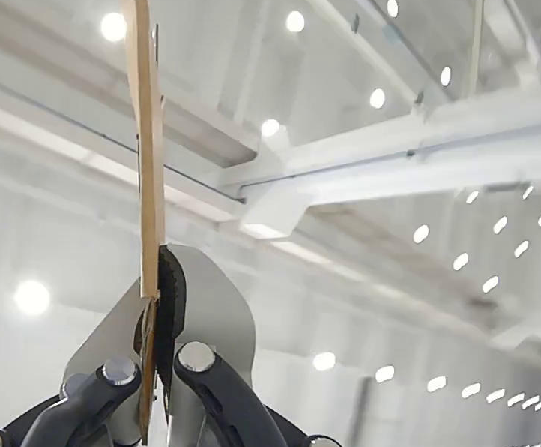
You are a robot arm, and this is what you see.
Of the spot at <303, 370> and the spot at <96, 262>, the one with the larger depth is the spot at <303, 370>.
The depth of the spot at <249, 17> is 3.28m.
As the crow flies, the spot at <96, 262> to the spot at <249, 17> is 2.45m.
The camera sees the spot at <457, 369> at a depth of 5.16m.
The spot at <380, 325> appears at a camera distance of 4.34m.
